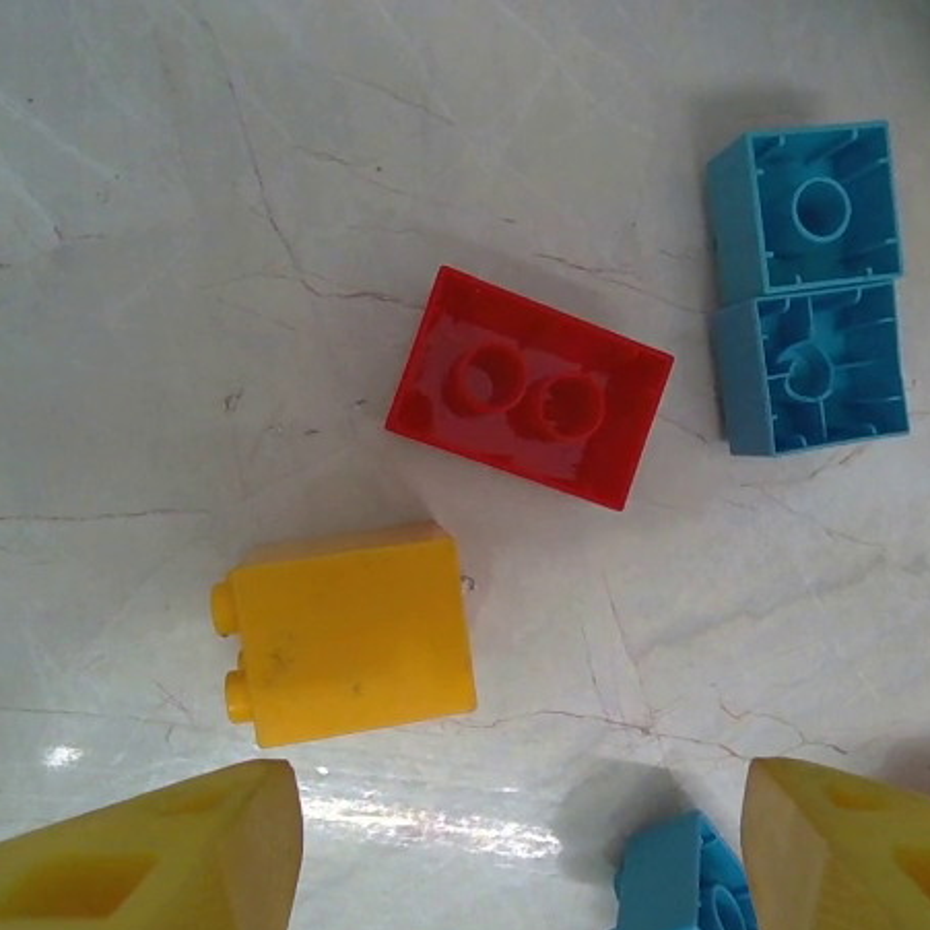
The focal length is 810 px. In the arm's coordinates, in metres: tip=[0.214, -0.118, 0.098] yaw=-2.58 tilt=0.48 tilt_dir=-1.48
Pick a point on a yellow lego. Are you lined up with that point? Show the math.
Yellow lego: at (351, 634)
Spot straight below the gripper: (452, 690)
Gap right in the picture ≈ -0.017 m
Gap up in the picture ≈ 0.010 m
Picture right, in the arm's axes = (cos(yaw), sin(yaw)) = (cos(-2.58), sin(-2.58)) = (-0.846, -0.533)
Picture up, in the arm's axes = (-sin(yaw), cos(yaw)) = (0.533, -0.846)
Move = gap right × picture right + gap up × picture up = -0.017 × (-0.846, -0.533) + 0.010 × (0.533, -0.846) = (0.020, 0.001) m
New position = tip + move = (0.214, -0.118) + (0.020, 0.001) = (0.234, -0.117) m
Distance to move = √(0.020² + 0.001²) = 0.02002 m
Lined up (within 0.02 m)? 0.02002 ≥ 0.02, so no
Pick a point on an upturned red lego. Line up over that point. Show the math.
Upturned red lego: at (526, 388)
Spot straight below the gripper: (452, 690)
Gap right in the picture ≈ 0.017 m
Gap up in the picture ≈ 0.054 m
Picture right, in the arm's axes = (cos(yaw), sin(yaw)) = (cos(-2.58), sin(-2.58)) = (-0.846, -0.533)
Picture up, in the arm's axes = (-sin(yaw), cos(yaw)) = (0.533, -0.846)
Move = gap right × picture right + gap up × picture up = 0.017 × (-0.846, -0.533) + 0.054 × (0.533, -0.846) = (0.014, -0.055) m
New position = tip + move = (0.214, -0.118) + (0.014, -0.055) = (0.228, -0.173) m
Distance to move = √(0.014² + (-0.055)²) = 0.057 m
Lined up before moving (within 0.02 m)? 0.057 ≥ 0.02, so no
